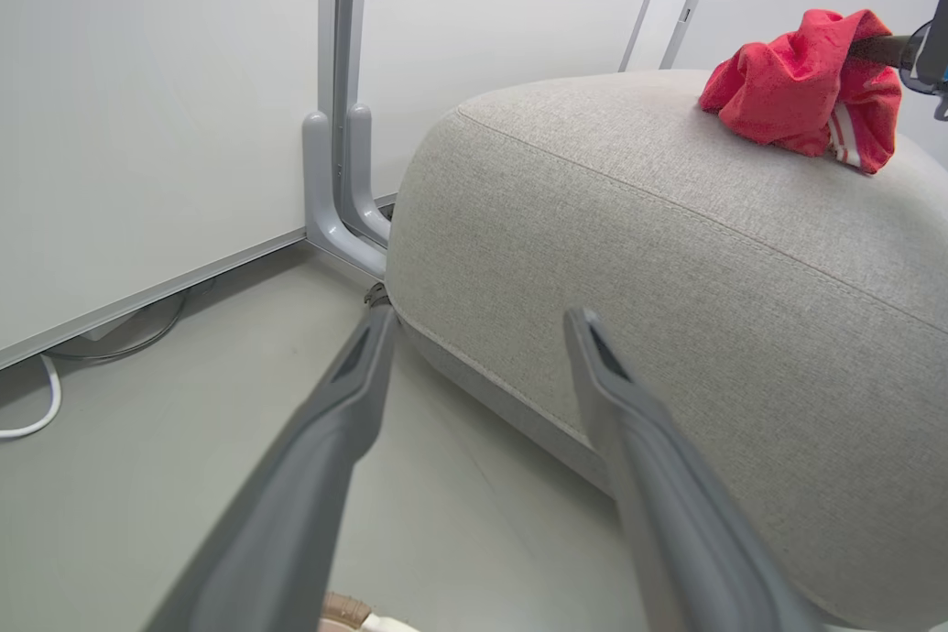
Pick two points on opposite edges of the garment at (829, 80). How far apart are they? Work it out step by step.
Real size ≈ 13.2 cm
Edges: (734, 55), (900, 100)
Size in pixels = √((900 - 734)² + (100 - 55)²) = 172 px
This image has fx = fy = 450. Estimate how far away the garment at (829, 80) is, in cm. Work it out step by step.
Distance = focal length · real size / size in pixels = 450 · 13.2 / 172 = 34.5 cm
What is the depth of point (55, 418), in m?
0.429
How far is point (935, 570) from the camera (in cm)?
26.0
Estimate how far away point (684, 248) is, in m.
0.295
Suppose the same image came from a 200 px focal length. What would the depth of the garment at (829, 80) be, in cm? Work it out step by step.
Distance = focal length · real size / size in pixels = 200 · 13.2 / 172 = 15.3 cm
